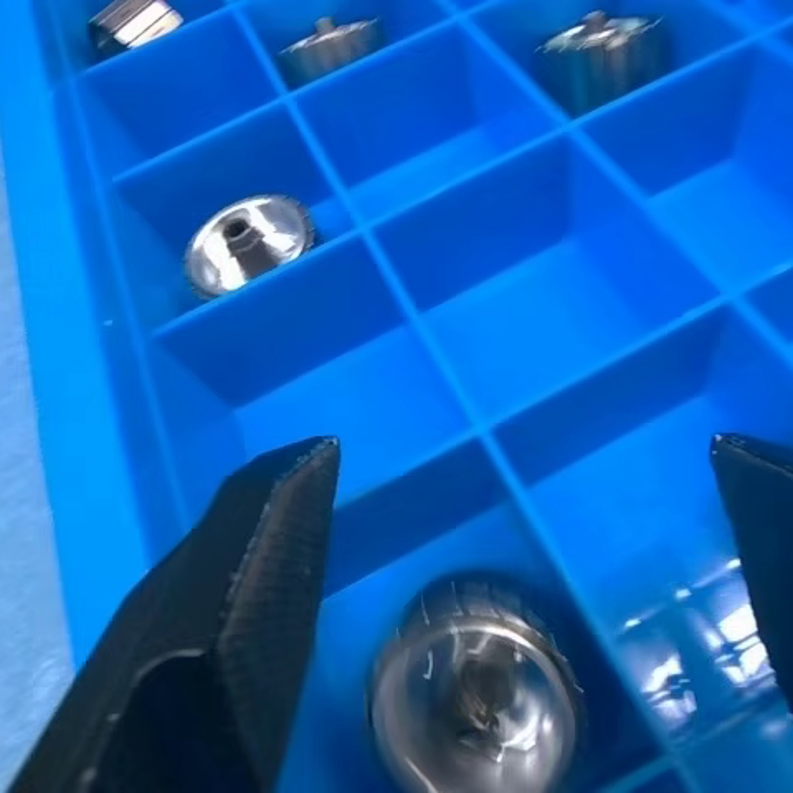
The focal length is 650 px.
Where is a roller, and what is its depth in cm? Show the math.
Pixel: (473, 693)
Opposite edges: (369, 683), (577, 683)
Size in the image = 577 - 369 = 208 px
True size ~ 3.3 cm
Distance = focal length * true size / size in the image = 650 * 3.3 / 208 = 10.3 cm
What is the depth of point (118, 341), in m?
0.127
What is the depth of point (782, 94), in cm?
14.9
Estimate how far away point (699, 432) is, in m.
0.140
